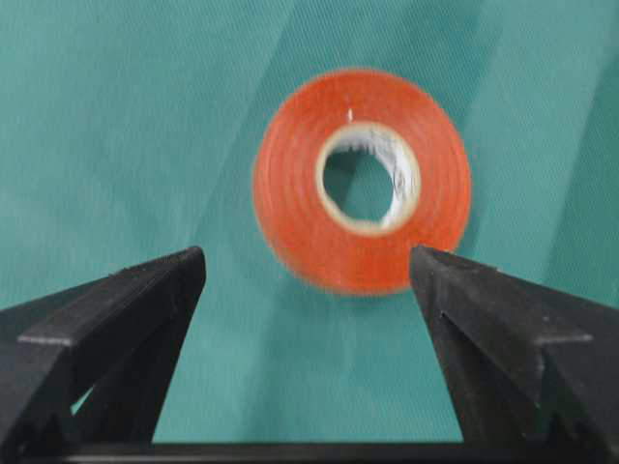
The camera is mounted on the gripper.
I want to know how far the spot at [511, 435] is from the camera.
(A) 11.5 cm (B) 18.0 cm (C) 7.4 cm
A
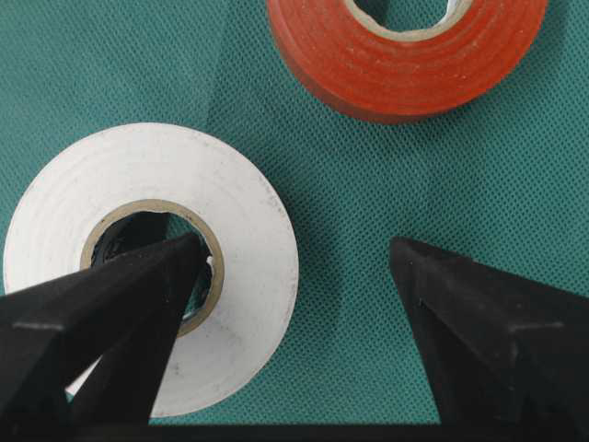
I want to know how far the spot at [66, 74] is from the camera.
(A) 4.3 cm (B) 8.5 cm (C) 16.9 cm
C
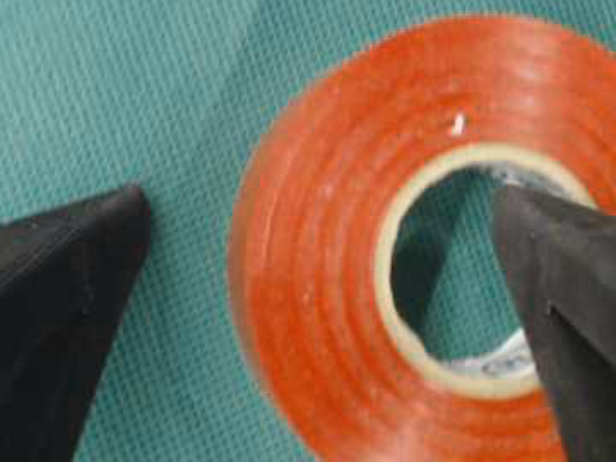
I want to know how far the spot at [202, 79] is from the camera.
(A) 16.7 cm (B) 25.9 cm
A
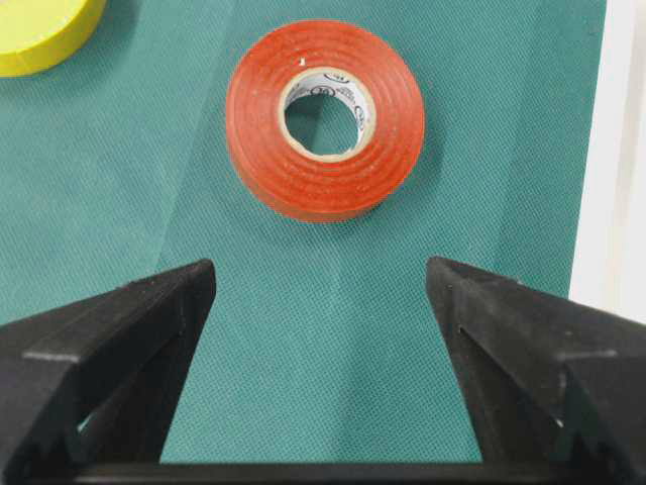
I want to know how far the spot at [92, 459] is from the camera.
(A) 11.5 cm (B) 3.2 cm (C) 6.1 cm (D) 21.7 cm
A
